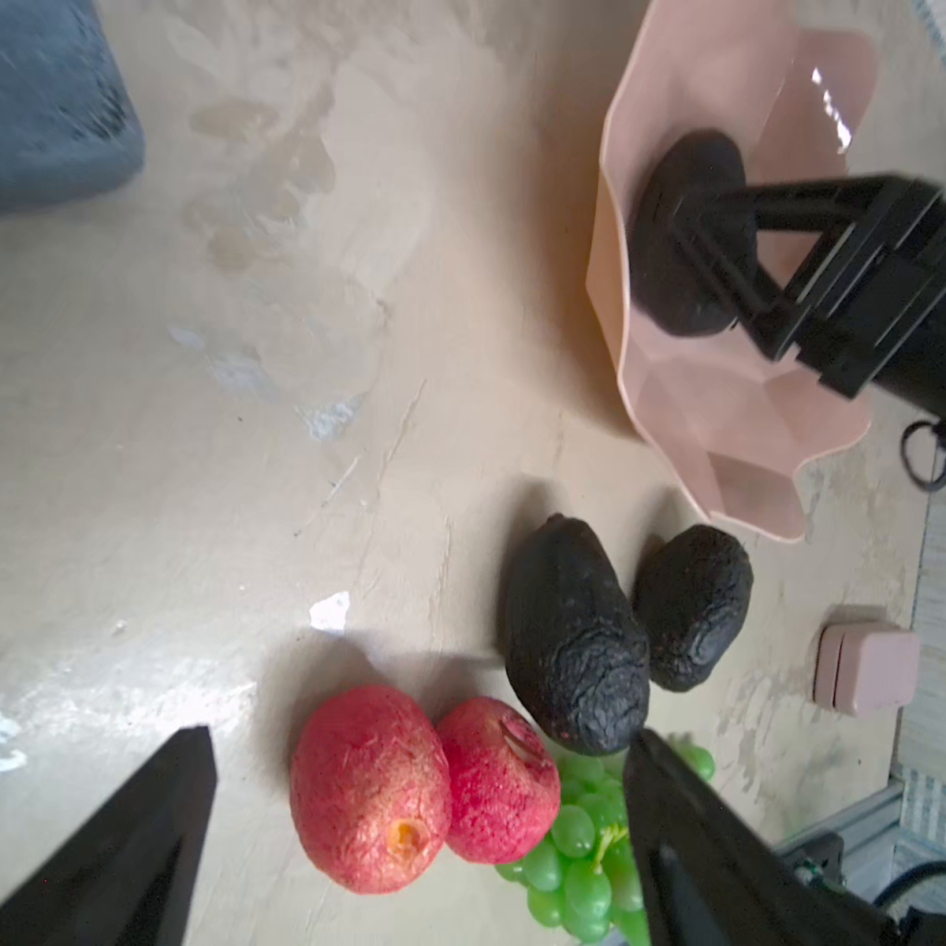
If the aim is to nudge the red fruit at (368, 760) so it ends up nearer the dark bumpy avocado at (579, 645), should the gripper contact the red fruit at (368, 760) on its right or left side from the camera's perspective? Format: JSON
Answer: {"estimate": "left"}
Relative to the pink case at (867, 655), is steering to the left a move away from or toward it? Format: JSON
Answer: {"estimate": "away from"}
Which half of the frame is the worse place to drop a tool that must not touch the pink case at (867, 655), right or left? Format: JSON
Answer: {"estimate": "right"}
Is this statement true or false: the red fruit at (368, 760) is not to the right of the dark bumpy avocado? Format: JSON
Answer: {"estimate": "true"}
